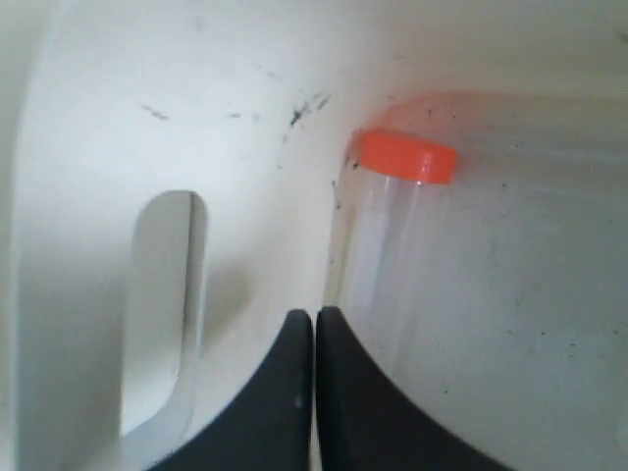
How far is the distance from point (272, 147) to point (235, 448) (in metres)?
0.095

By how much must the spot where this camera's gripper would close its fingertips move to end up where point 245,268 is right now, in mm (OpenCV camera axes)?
(-21, -15, 33)

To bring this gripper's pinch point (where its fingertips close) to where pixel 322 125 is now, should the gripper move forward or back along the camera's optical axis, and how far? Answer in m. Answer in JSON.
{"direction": "forward", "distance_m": 0.040}

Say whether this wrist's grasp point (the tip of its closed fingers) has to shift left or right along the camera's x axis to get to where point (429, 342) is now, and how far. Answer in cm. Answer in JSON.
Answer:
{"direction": "right", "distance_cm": 4.8}

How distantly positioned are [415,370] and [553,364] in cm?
5.3

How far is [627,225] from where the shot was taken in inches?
6.35

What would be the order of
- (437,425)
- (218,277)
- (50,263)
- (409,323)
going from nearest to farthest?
(437,425)
(50,263)
(218,277)
(409,323)

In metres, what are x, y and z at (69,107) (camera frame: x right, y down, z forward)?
(-0.045, -0.020, 0.090)

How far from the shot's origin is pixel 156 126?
106mm

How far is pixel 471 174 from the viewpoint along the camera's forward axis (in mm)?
185

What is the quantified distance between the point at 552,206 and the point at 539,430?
82 millimetres

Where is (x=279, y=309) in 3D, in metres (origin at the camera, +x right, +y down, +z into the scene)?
(-0.012, 0.034, 0.175)

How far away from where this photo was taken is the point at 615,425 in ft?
0.546

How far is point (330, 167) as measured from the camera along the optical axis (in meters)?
0.180

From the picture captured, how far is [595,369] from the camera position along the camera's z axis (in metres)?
0.169

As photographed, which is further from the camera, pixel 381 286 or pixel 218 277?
pixel 381 286

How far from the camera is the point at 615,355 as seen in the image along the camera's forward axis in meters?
0.166

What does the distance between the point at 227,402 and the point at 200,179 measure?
0.260 feet

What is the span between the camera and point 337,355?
0.093 meters

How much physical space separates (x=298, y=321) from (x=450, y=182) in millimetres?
102

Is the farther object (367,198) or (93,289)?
(367,198)

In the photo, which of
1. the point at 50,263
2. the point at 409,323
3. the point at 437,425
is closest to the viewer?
the point at 437,425

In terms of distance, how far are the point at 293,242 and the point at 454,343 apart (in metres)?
0.078

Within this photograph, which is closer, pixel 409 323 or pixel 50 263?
pixel 50 263

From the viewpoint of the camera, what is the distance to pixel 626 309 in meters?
0.163

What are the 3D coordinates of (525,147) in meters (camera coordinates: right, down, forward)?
(0.076, -0.024, 0.174)

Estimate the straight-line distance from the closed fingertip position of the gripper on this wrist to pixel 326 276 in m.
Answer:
0.082
